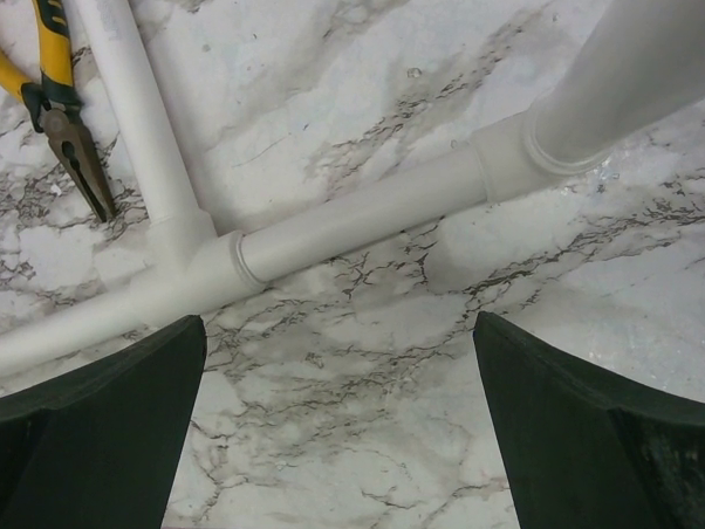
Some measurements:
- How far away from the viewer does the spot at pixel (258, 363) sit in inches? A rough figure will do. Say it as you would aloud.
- Ten inches
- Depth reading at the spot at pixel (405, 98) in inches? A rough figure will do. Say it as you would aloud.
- Nine inches
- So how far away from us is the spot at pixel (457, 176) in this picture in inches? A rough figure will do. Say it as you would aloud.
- Eight inches
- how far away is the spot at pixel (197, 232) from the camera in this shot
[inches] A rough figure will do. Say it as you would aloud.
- Nine inches
